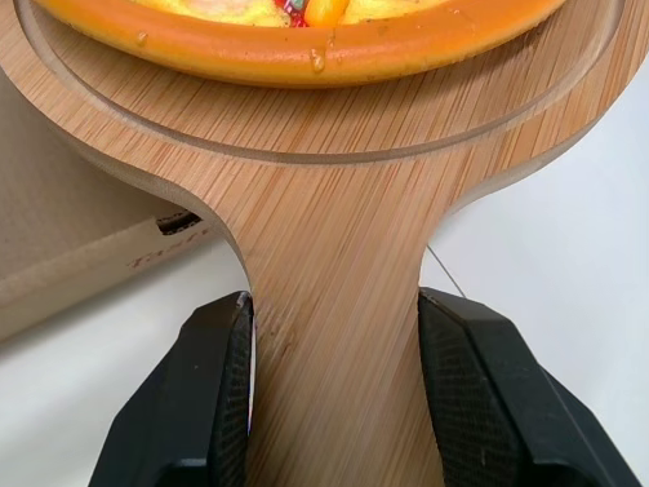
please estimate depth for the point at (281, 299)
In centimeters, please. 9.6
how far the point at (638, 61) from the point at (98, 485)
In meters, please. 0.148
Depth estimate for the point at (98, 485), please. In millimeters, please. 56
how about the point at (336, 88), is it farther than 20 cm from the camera No
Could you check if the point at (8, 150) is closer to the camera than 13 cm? No
